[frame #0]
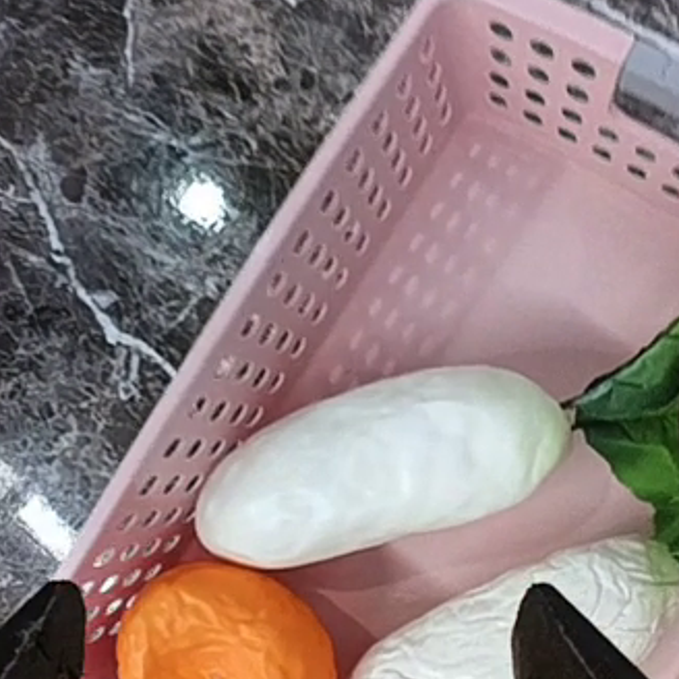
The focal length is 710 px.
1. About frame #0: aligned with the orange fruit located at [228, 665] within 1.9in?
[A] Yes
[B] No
B
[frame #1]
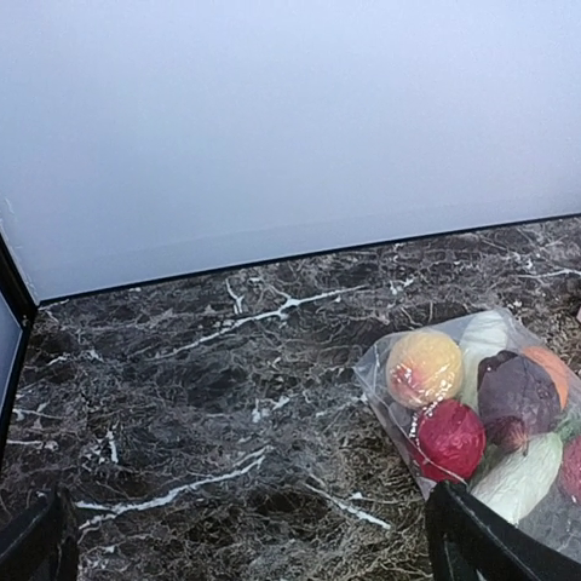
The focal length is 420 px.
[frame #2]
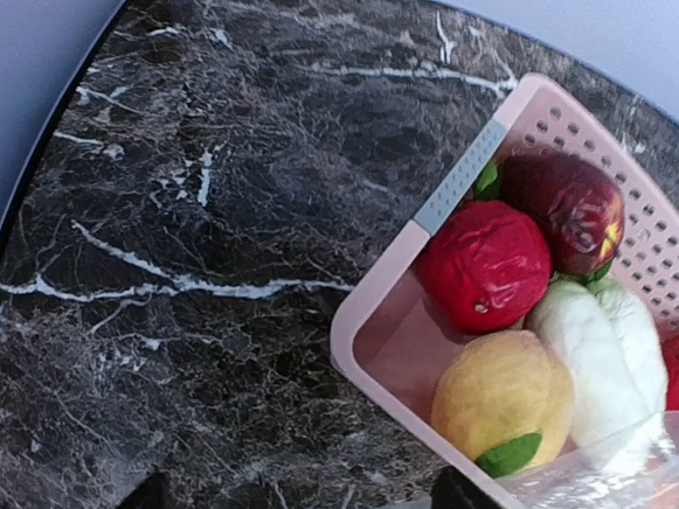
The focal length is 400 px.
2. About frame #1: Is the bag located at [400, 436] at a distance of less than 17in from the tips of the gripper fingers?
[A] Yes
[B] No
A
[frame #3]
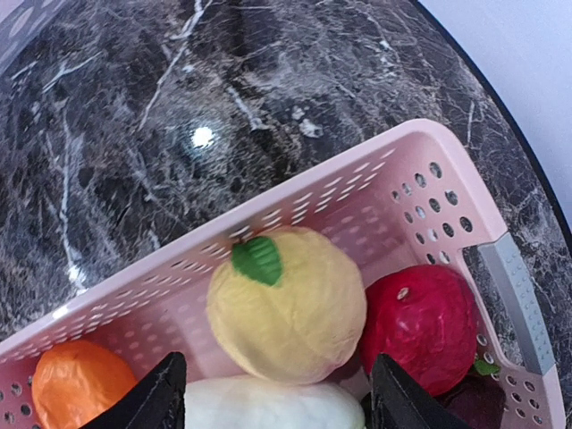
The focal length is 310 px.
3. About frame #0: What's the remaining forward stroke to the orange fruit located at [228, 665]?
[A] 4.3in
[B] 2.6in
B
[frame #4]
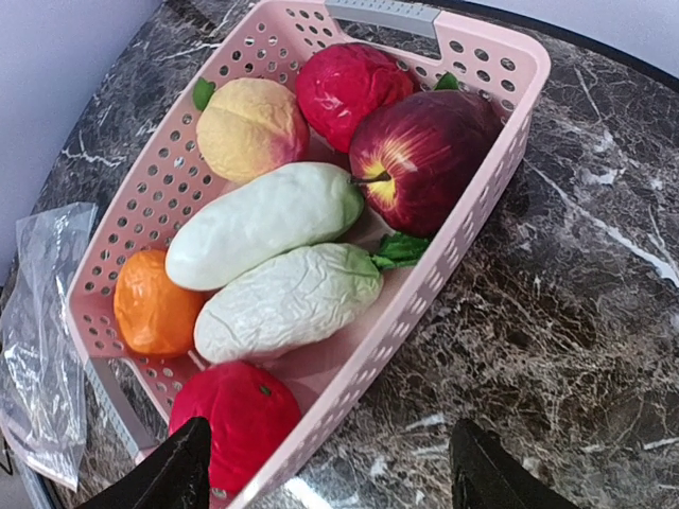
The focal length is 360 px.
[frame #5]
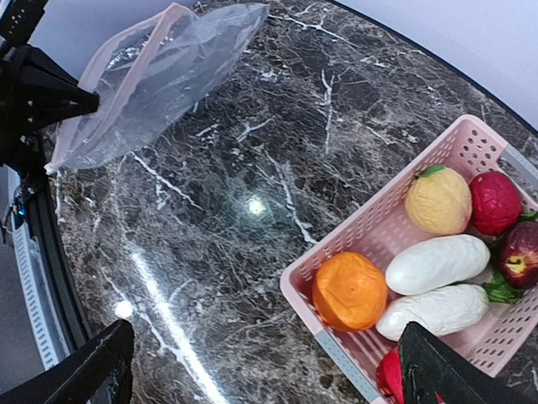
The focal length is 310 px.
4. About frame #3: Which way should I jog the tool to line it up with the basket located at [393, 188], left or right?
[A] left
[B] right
B
